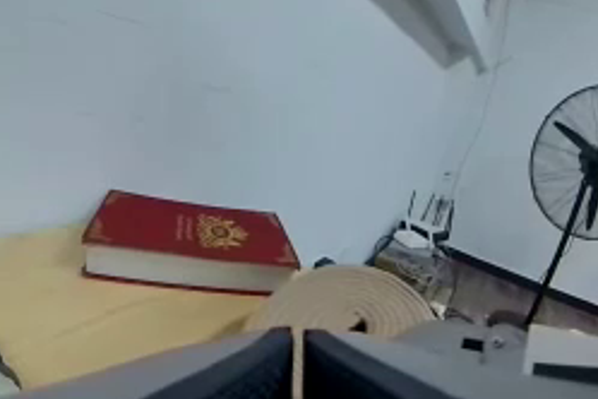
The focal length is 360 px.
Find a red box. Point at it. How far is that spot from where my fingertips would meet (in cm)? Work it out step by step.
Where the fingertips would meet: pixel (322, 318), depth ≈ 11.0 cm
Red box: pixel (188, 243), depth ≈ 45.4 cm
Forward = object depth − fingertip depth = 45.4 − 11.0 = 34.4 cm
Right of the fingertips ≈ -15.1 cm
Down from the fingertips ≈ 6.7 cm
Distance = √(forward² + right² + down²) = √(34.4² + (-15.1)² + 6.7²) = 38.2 cm
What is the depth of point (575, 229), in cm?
167.1
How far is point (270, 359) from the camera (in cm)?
8.6
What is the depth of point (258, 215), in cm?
60.6
